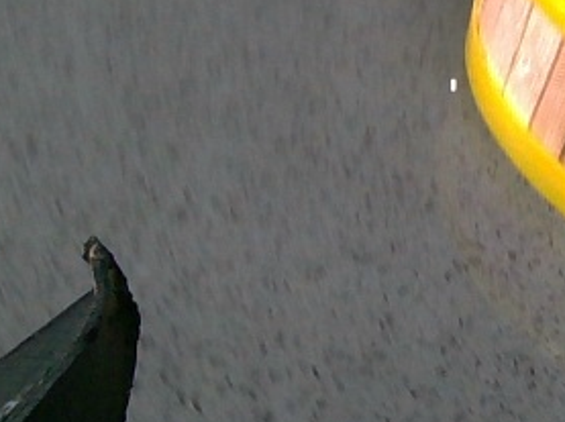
### how much deeper in the frame is pixel <488, 166> than pixel <180, 276>
(A) 5.2 centimeters
(B) 2.6 centimeters
(C) 3.7 centimeters
C

### Next, the distance between pixel <92, 294> and pixel <496, 200>.
(A) 17.2 centimeters
(B) 10.0 centimeters
A

### From where this photo was taken, how far away is pixel <92, 294>?
(A) 46.5 centimeters
(B) 9.7 centimeters
(C) 21.3 centimeters
(D) 4.5 centimeters
B

### What is the distance between the camera and pixel <288, 296>?
(A) 11.8 centimeters
(B) 21.6 centimeters
B

### So how far away from us is pixel <449, 88> in this picture?
(A) 19.6 centimeters
(B) 13.8 centimeters
(C) 40.0 centimeters
(D) 28.0 centimeters
D

### From where this photo was taken, how far away is pixel <496, 200>?
(A) 14.3 centimeters
(B) 24.6 centimeters
(C) 42.2 centimeters
(D) 8.3 centimeters
B

### Give me the range from the camera to pixel <362, 396>.
(A) 19.8 centimeters
(B) 38.6 centimeters
(C) 5.2 centimeters
(D) 10.1 centimeters
A

### How far would I have to move to get from pixel <288, 296> to pixel <449, 88> in a straight line?
(A) 5.7 centimeters
(B) 10.7 centimeters
(C) 20.3 centimeters
B

